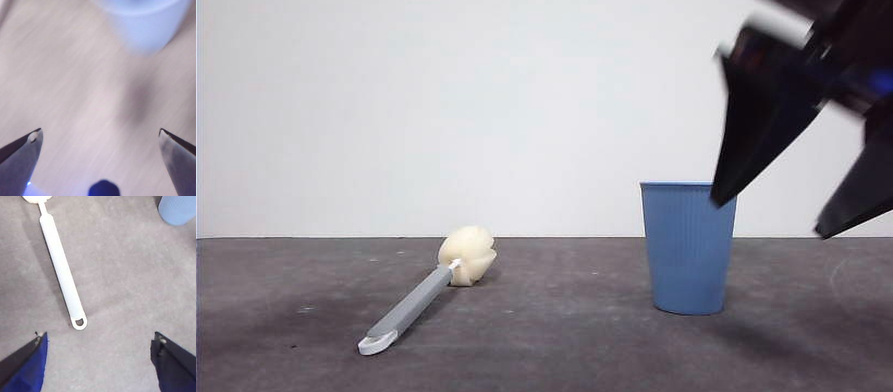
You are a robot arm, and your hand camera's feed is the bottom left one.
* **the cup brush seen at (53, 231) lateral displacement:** Left: 0.066 m.
